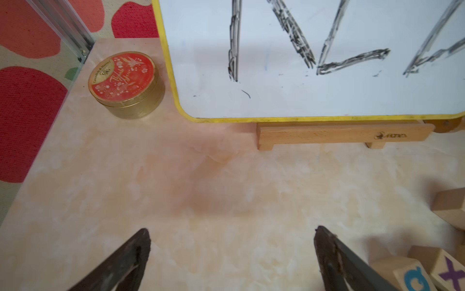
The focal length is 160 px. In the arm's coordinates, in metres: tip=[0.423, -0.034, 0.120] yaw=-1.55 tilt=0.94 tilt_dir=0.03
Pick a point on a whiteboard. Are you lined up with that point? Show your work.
Whiteboard: pixel (302, 95)
Where the gripper would land if it went straight down: (230, 233)
Gap right in the picture ~ 0.078 m
Gap up in the picture ~ 0.124 m
Picture right, in the arm's axes = (cos(yaw), sin(yaw)) = (cos(-1.55), sin(-1.55)) = (0.021, -1.000)
Picture up, in the arm's axes = (-sin(yaw), cos(yaw)) = (1.000, 0.021)
Move = gap right * picture right + gap up * picture up = 0.078 * (0.021, -1.000) + 0.124 * (1.000, 0.021) = (0.126, -0.075) m
Goal = tip + move = (0.423, -0.034) + (0.126, -0.075) = (0.549, -0.109) m
Length of the move = sqrt(0.126**2 + (-0.075)**2) = 0.147 m
Lined up (within 0.02 m)? 0.147 >= 0.02, so no
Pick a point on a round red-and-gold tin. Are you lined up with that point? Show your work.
Round red-and-gold tin: pixel (124, 83)
Where the gripper would land if it went straight down: (230, 233)
Gap right in the picture ~ -0.154 m
Gap up in the picture ~ 0.182 m
Picture right, in the arm's axes = (cos(yaw), sin(yaw)) = (cos(-1.55), sin(-1.55)) = (0.021, -1.000)
Picture up, in the arm's axes = (-sin(yaw), cos(yaw)) = (1.000, 0.021)
Move = gap right * picture right + gap up * picture up = -0.154 * (0.021, -1.000) + 0.182 * (1.000, 0.021) = (0.179, 0.158) m
Goal = tip + move = (0.423, -0.034) + (0.179, 0.158) = (0.602, 0.124) m
Length of the move = sqrt(0.179**2 + 0.158**2) = 0.239 m
Lined up (within 0.02 m)? 0.239 >= 0.02, so no
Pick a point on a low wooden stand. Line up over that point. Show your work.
Low wooden stand: pixel (344, 134)
Where the gripper would land if it went straight down: (230, 233)
Gap right in the picture ~ 0.127 m
Gap up in the picture ~ 0.092 m
Picture right, in the arm's axes = (cos(yaw), sin(yaw)) = (cos(-1.55), sin(-1.55)) = (0.021, -1.000)
Picture up, in the arm's axes = (-sin(yaw), cos(yaw)) = (1.000, 0.021)
Move = gap right * picture right + gap up * picture up = 0.127 * (0.021, -1.000) + 0.092 * (1.000, 0.021) = (0.095, -0.125) m
Goal = tip + move = (0.423, -0.034) + (0.095, -0.125) = (0.518, -0.159) m
Length of the move = sqrt(0.095**2 + (-0.125)**2) = 0.157 m
Lined up already (within 0.02 m)? 0.157 >= 0.02, so no
